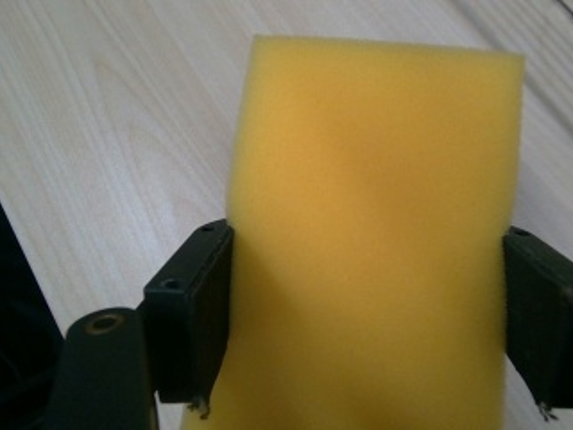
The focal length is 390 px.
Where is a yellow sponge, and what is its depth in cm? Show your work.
Location: (376, 147)
Opposite edges: (234, 231), (500, 248)
Apparent size = sqrt((500 - 234)**2 + (248 - 231)**2) = 267 px
Physical size ~ 5.6 cm
Depth = focal length * physical size / apparent size = 390 * 5.6 / 267 = 8.2 cm
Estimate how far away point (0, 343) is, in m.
0.222
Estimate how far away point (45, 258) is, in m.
0.172
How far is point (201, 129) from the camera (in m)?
0.179
